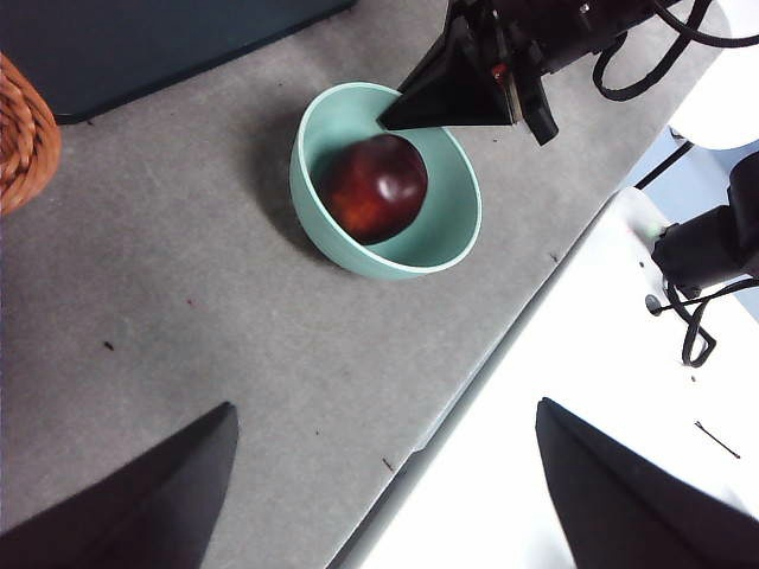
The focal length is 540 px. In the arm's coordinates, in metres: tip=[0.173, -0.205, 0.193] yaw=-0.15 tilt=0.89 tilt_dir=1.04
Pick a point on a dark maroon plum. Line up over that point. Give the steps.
Dark maroon plum: at (370, 189)
Where the gripper would land: (240, 486)
Error right in the image ≈ 0.040 m
Error up in the image ≈ 0.149 m
Image right, in the arm's axes = (cos(yaw), sin(yaw)) = (cos(-0.15), sin(-0.15)) = (0.989, -0.149)
Image up, in the arm's axes = (-sin(yaw), cos(yaw)) = (0.149, 0.989)
Move = error right × image right + error up × image up = 0.040 × (0.989, -0.149) + 0.149 × (0.149, 0.989) = (0.062, 0.141) m
Goal = tip + move = (0.173, -0.205) + (0.062, 0.141) = (0.235, -0.064) m
Distance to move = √(0.062² + 0.141²) = 0.154 m
Already lined up (within 0.02 m)? 0.154 ≥ 0.02, so no
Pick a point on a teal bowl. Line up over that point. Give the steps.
Teal bowl: at (457, 237)
Where the gripper would land: (240, 486)
Error right in the image ≈ 0.101 m
Error up in the image ≈ 0.138 m
Image right, in the arm's axes = (cos(yaw), sin(yaw)) = (cos(-0.15), sin(-0.15)) = (0.989, -0.149)
Image up, in the arm's axes = (-sin(yaw), cos(yaw)) = (0.149, 0.989)
Move = error right × image right + error up × image up = 0.101 × (0.989, -0.149) + 0.138 × (0.149, 0.989) = (0.120, 0.121) m
Goal = tip + move = (0.173, -0.205) + (0.120, 0.121) = (0.293, -0.084) m
Distance to move = √(0.120² + 0.121²) = 0.170 m
Already lined up (within 0.02 m)? 0.170 ≥ 0.02, so no
